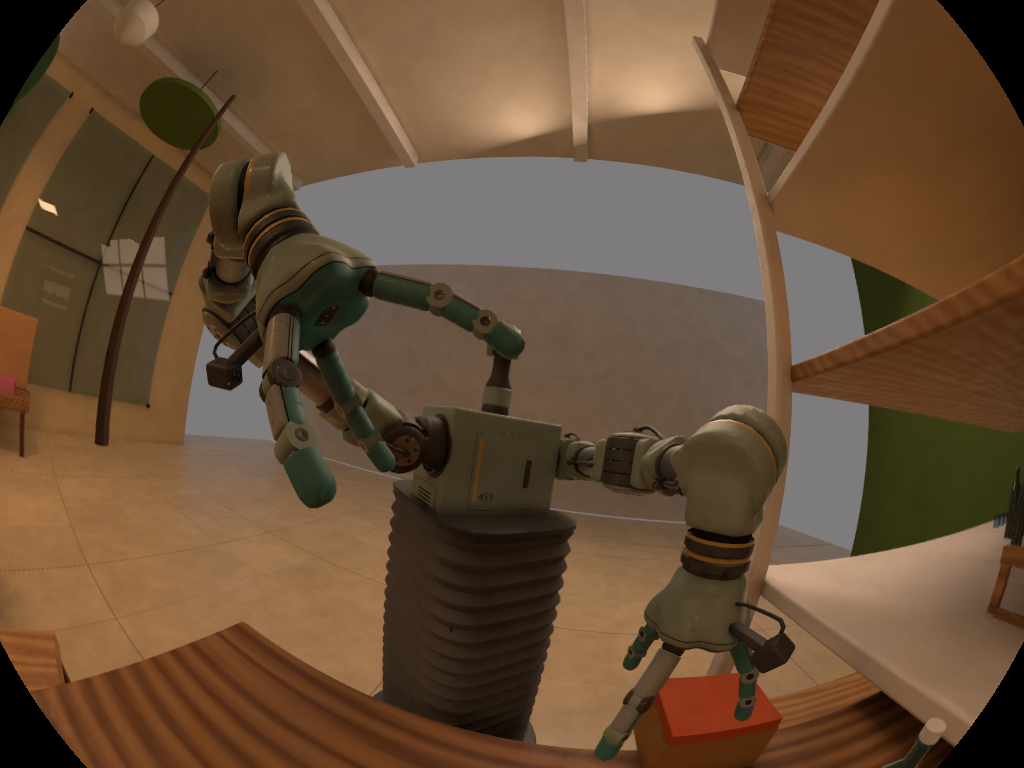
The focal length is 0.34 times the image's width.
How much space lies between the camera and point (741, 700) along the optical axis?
16.3 centimetres

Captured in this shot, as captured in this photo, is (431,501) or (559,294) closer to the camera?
(431,501)

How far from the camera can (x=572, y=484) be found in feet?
18.31

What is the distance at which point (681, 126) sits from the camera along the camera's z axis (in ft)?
7.90

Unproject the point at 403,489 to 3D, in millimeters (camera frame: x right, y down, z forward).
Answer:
(-249, 242, 741)

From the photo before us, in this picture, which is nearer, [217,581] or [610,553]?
[217,581]

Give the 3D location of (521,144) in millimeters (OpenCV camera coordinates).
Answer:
(104, -2619, 3150)

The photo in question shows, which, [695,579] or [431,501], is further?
[431,501]

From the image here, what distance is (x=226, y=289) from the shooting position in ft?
0.98

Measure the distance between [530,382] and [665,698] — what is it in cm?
569.1

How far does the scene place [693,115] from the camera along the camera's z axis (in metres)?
2.22

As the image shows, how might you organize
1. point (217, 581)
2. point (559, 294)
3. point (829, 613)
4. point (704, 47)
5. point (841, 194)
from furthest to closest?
point (559, 294) > point (217, 581) > point (704, 47) > point (841, 194) > point (829, 613)

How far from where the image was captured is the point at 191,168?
9.286ft

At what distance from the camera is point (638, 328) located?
581.5 cm

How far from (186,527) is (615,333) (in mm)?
6362

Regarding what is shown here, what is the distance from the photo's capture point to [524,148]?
3209 millimetres

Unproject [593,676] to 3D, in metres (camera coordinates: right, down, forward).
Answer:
(0.410, 1.471, 1.265)

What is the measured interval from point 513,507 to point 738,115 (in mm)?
1651

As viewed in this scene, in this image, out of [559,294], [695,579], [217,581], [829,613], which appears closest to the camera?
[695,579]

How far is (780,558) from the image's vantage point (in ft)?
9.61

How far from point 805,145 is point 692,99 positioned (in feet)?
8.35

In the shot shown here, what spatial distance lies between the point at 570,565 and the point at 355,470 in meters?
4.55

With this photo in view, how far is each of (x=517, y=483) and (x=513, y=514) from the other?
67 mm
